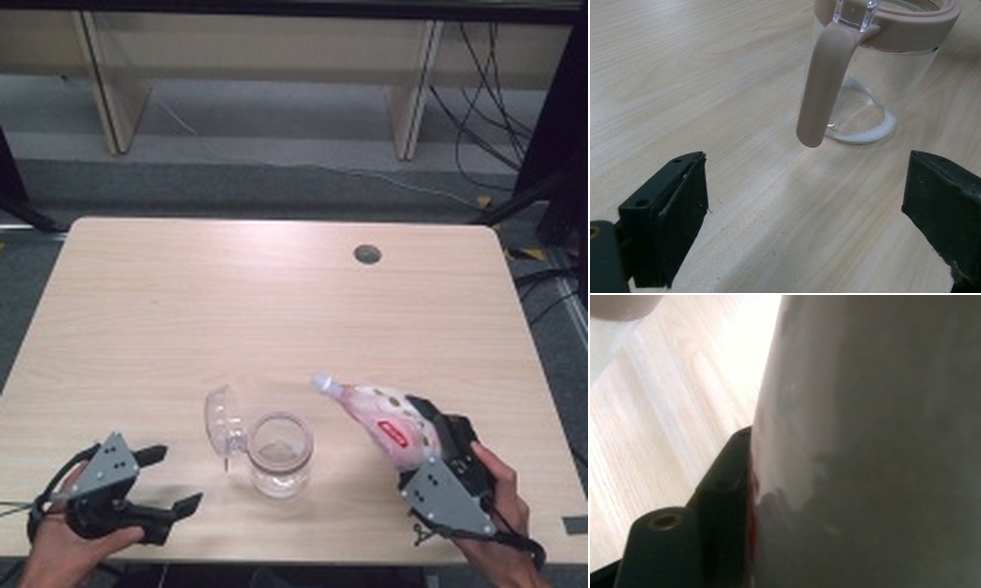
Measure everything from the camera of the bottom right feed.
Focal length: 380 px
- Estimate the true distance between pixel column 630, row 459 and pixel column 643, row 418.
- 31 millimetres
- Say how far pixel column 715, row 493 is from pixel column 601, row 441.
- 150 millimetres
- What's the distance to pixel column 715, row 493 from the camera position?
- 79 millimetres
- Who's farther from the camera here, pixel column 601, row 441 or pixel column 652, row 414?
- pixel column 652, row 414
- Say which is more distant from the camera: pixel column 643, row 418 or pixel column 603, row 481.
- pixel column 643, row 418
